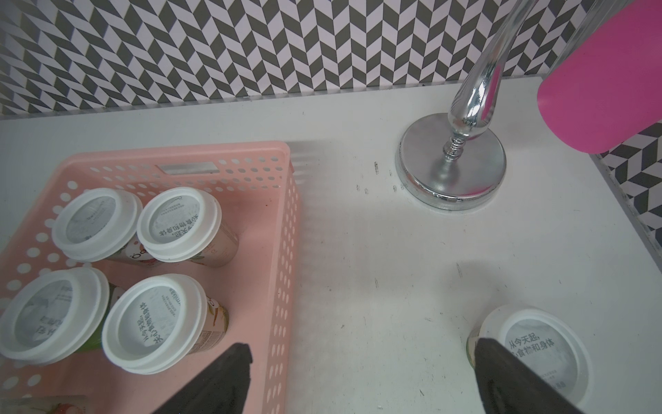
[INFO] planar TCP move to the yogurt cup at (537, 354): 14.3 centimeters to the right and 7.8 centimeters down
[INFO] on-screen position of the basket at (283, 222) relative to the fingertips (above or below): above
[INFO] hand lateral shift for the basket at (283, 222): 6.3 centimeters to the left
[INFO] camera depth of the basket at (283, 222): 22.2 centimeters
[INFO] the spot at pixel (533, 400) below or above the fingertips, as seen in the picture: below
